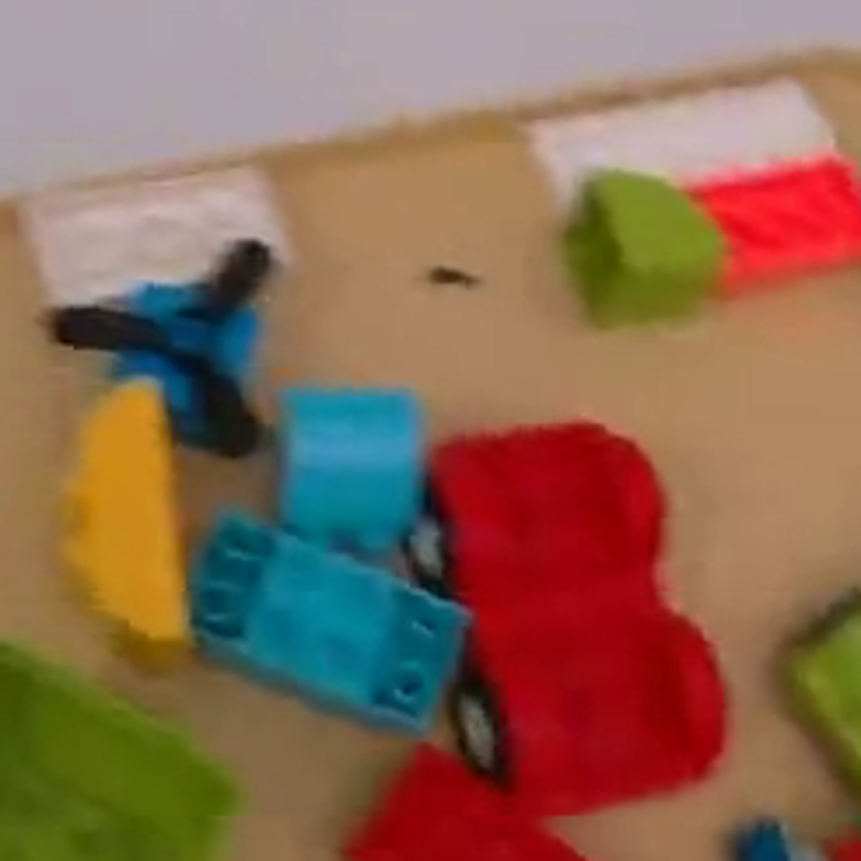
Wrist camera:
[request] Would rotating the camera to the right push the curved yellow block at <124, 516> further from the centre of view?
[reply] yes
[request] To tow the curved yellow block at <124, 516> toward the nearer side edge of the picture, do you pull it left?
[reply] yes
